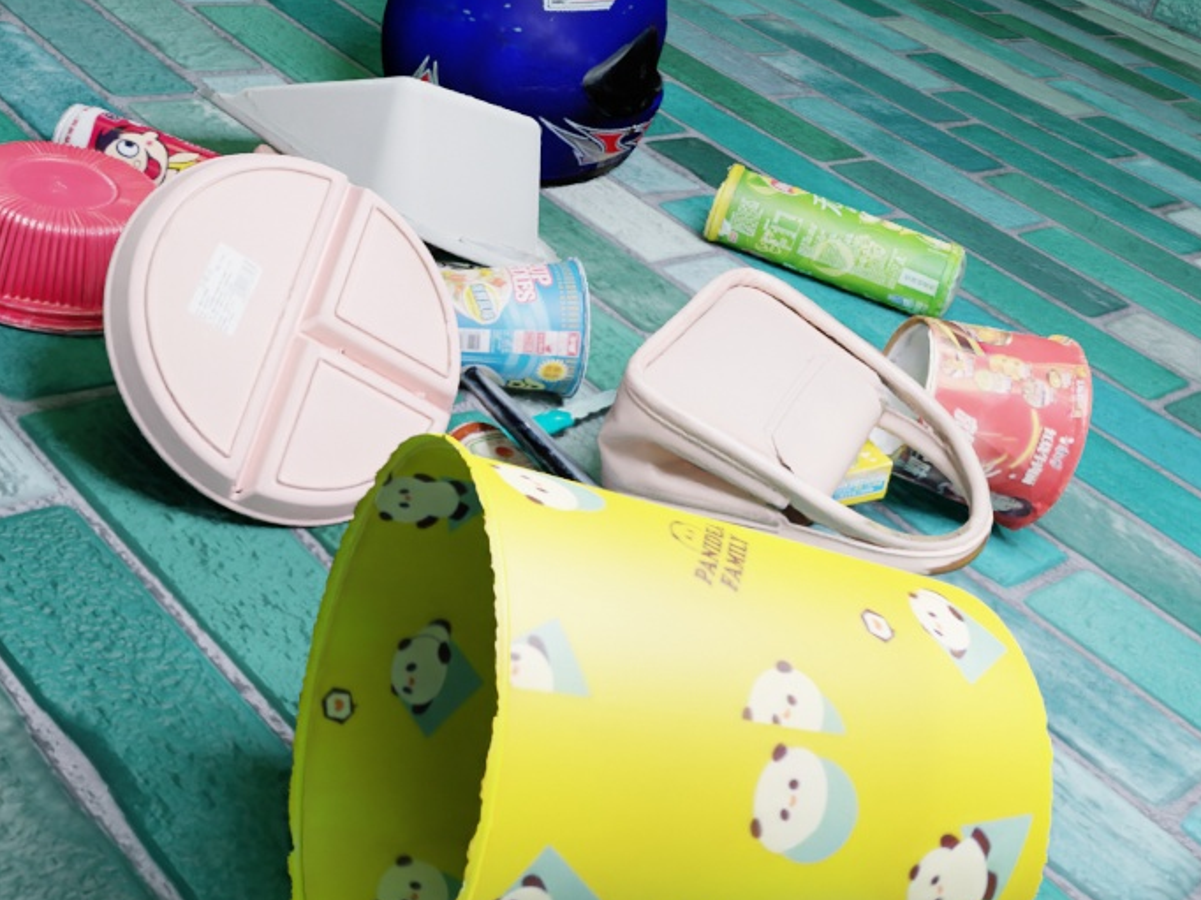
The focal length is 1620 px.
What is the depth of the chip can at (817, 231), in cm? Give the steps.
Edges: (713, 198), (956, 287)
True size parallel to the image plane ~ 22.6 cm
Size in pixels = sqrt((956 - 713)**2 + (287 - 198)**2) = 259 px
Distance from the camera = focal length * true size / size in pixels = 1620 * 22.6 / 259 = 141.4 cm
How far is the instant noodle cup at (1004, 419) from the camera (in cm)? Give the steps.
Edges: (1007, 330), (1008, 528)
True size parallel to the image plane ~ 13.5 cm
Size in pixels = sqrt((1008 - 1007)**2 + (528 - 330)**2) = 198 px
Distance from the camera = focal length * true size / size in pixels = 1620 * 13.5 / 198 = 110.5 cm
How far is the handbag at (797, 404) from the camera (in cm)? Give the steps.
Edges: (606, 418), (993, 525)
True size parallel to the image plane ~ 24.8 cm
Size in pixels = sqrt((993 - 606)**2 + (525 - 418)**2) = 402 px
Distance from the camera = focal length * true size / size in pixels = 1620 * 24.8 / 402 = 99.9 cm
